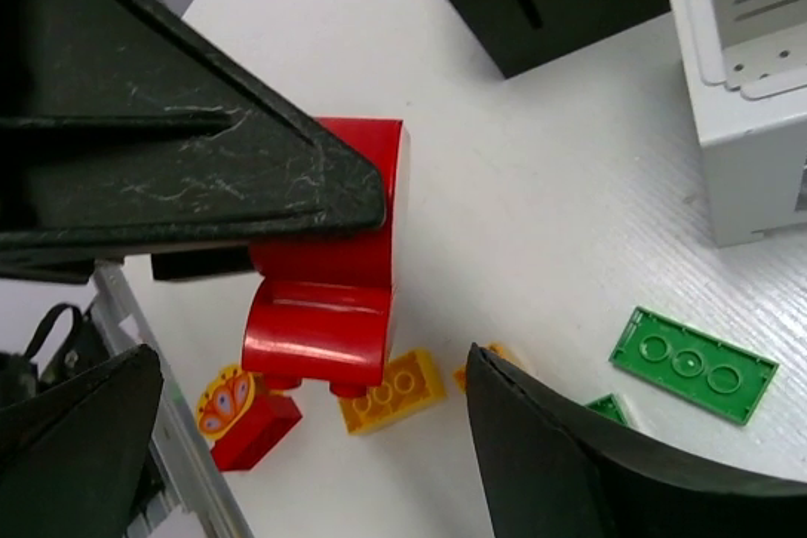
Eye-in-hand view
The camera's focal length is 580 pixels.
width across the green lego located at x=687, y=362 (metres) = 0.03
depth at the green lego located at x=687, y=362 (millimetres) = 279
